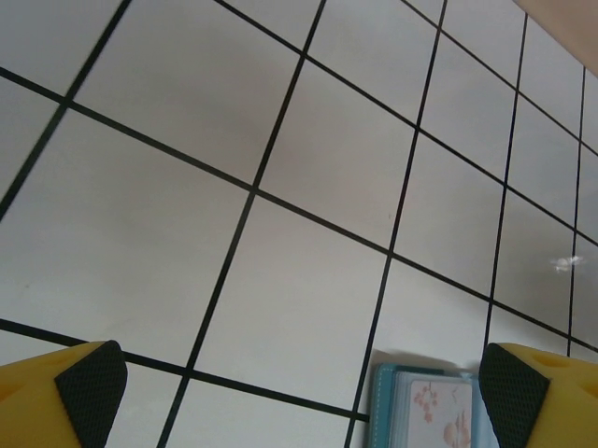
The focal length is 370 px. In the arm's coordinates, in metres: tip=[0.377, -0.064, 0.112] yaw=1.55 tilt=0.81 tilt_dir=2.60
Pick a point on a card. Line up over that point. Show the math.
Card: at (439, 403)
Going straight down, the gripper lands at: (206, 335)
Gap right in the picture ≈ 0.139 m
Gap up in the picture ≈ -0.043 m
Picture right, in the arm's axes = (cos(yaw), sin(yaw)) = (cos(1.55), sin(1.55)) = (0.021, 1.000)
Picture up, in the arm's axes = (-sin(yaw), cos(yaw)) = (-1.000, 0.021)
Move = gap right × picture right + gap up × picture up = 0.139 × (0.021, 1.000) + (-0.043) × (-1.000, 0.021) = (0.046, 0.138) m
Goal = tip + move = (0.377, -0.064) + (0.046, 0.138) = (0.423, 0.074) m
Length of the move = √(0.046² + 0.138²) = 0.145 m
Lined up before the move (within 0.02 m)? 0.145 ≥ 0.02, so no
